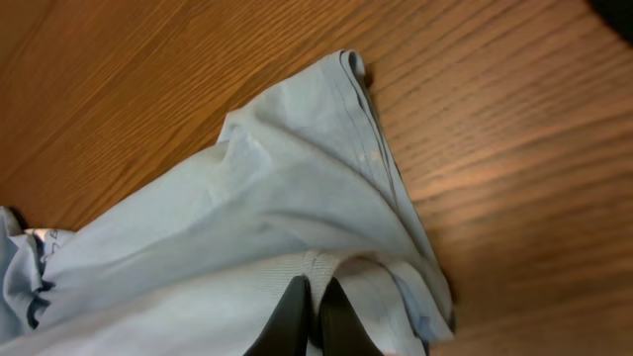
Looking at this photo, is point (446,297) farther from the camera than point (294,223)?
No
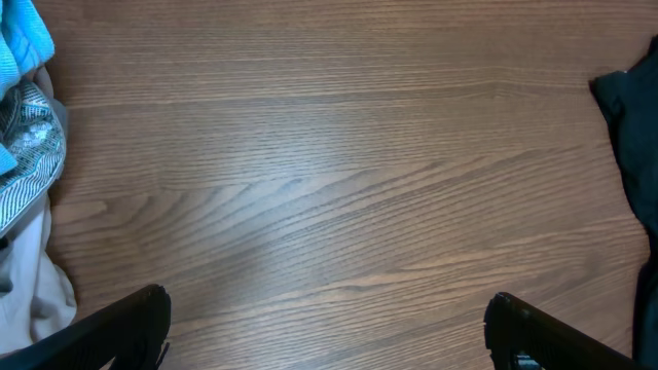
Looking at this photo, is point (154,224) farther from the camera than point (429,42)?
No
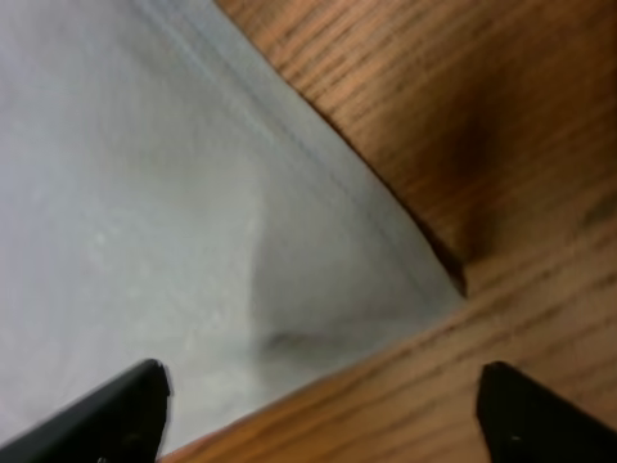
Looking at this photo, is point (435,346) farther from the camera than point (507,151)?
Yes
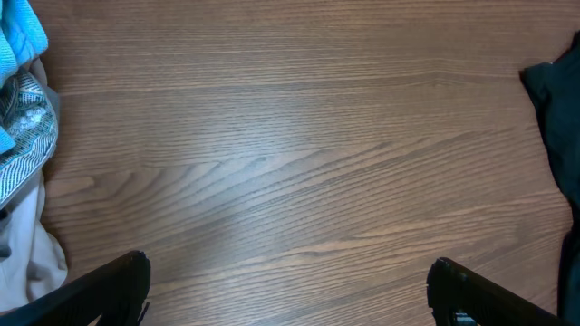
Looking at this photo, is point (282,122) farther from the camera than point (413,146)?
No
